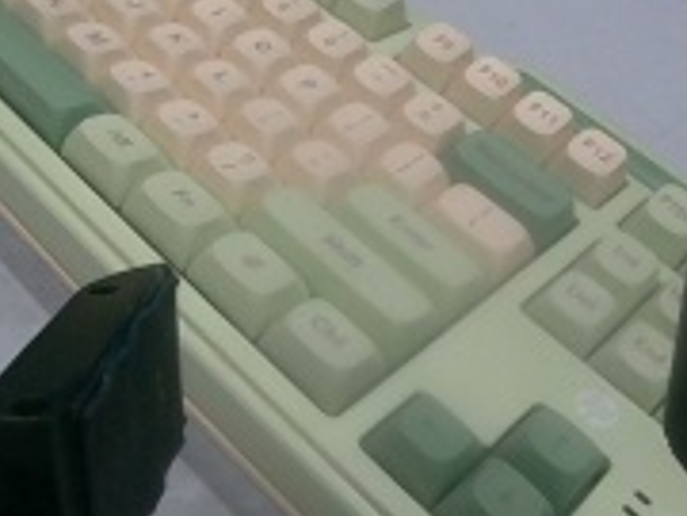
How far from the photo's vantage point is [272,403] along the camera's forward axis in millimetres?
166

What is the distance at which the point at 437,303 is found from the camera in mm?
187

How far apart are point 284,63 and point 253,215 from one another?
6.1 centimetres

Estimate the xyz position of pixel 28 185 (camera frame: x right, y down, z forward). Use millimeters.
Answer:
(-73, -17, 194)

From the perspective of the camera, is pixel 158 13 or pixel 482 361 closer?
pixel 482 361

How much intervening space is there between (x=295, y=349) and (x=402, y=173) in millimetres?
63

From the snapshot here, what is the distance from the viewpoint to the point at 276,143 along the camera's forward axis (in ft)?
0.693

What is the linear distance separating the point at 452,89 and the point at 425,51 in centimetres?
1.4

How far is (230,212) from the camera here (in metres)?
0.195

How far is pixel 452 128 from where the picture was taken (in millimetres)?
225

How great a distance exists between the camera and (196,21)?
0.786 feet

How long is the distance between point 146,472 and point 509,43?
0.958ft

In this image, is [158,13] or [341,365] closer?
[341,365]

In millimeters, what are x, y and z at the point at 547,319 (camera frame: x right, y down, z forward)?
(48, 14, 193)

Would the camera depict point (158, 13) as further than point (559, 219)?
Yes

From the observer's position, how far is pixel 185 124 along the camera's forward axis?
0.205m

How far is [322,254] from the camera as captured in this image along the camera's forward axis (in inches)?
7.29

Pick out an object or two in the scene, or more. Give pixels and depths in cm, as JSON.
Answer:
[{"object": "keyboard", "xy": [185, 51], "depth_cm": 22.5}]
